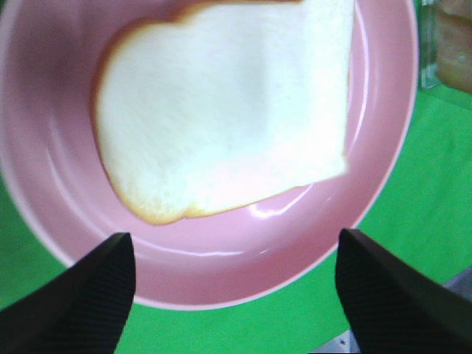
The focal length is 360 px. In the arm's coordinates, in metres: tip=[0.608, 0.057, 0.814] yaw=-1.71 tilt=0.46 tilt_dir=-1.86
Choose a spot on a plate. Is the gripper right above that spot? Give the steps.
Plate: pixel (228, 258)
Going straight down, the gripper lands at: (180, 185)
Gap right in the picture ≈ 0.032 m
Gap up in the picture ≈ -0.062 m
Picture right, in the arm's axes = (cos(yaw), sin(yaw)) = (cos(-1.71), sin(-1.71)) = (-0.139, -0.990)
Picture up, in the arm's axes = (-sin(yaw), cos(yaw)) = (0.990, -0.139)
Move = gap right × picture right + gap up × picture up = 0.032 × (-0.139, -0.990) + (-0.062) × (0.990, -0.139) = (-0.066, -0.023) m
Goal = tip + move = (0.608, 0.057) + (-0.066, -0.023) = (0.542, 0.034) m
Distance to move = √((-0.066)² + (-0.023)²) = 0.070 m
Lined up (within 0.02 m)? 0.070 ≥ 0.02, so no
